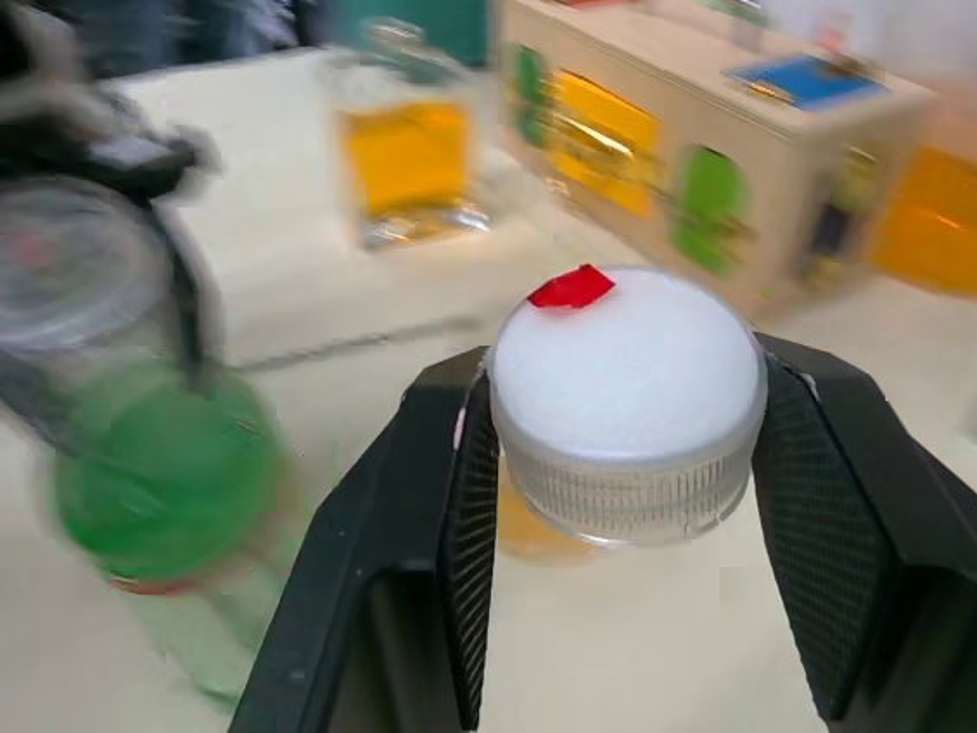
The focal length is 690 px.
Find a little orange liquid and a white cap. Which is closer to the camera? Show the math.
Little orange liquid: at (433, 172), depth ≈ 46.3 cm
White cap: at (628, 396), depth ≈ 7.8 cm
Depths: 7.8 < 46.3
Closer: white cap
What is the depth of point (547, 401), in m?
0.079
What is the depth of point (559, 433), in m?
0.076
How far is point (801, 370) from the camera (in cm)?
7.9
